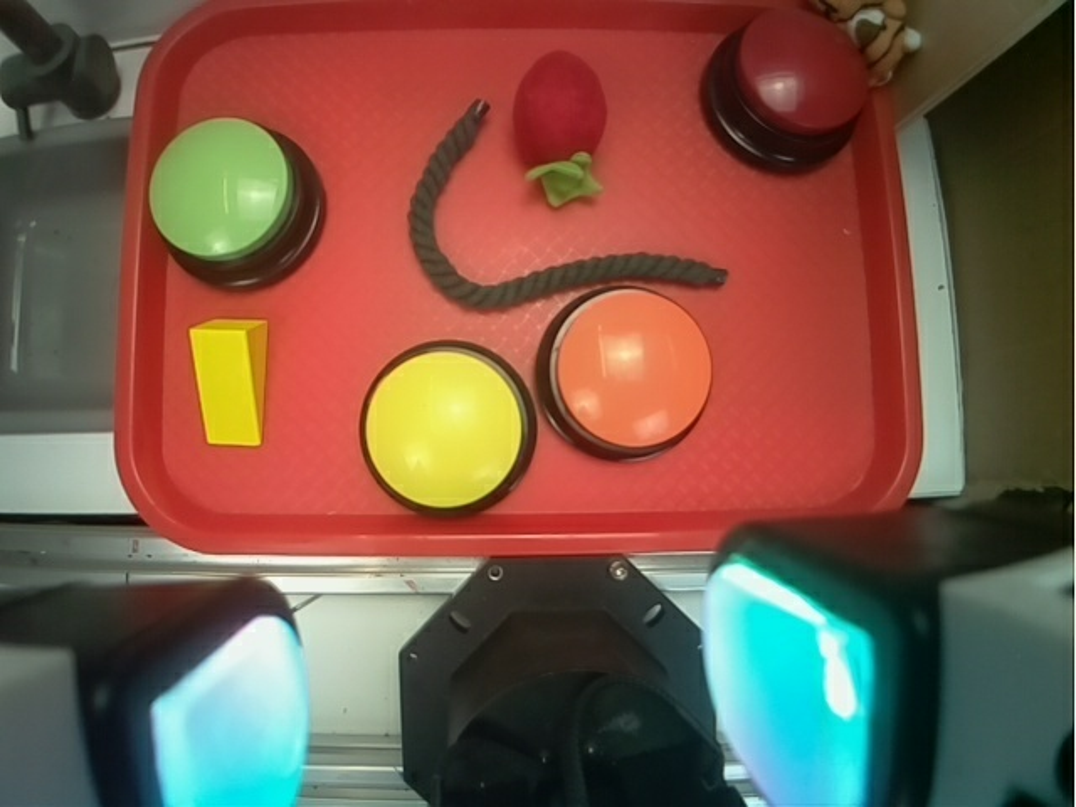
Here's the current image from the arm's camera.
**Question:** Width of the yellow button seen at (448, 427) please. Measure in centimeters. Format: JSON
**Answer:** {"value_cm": 7.9}

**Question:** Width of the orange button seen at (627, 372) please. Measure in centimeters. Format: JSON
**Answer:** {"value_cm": 7.9}

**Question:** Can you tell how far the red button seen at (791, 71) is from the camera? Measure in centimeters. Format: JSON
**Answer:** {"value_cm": 26.0}

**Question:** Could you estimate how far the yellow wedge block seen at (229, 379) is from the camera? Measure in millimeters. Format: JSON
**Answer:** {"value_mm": 265}

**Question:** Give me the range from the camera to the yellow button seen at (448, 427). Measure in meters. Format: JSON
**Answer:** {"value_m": 0.246}

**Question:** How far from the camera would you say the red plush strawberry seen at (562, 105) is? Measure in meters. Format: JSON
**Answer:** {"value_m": 0.251}

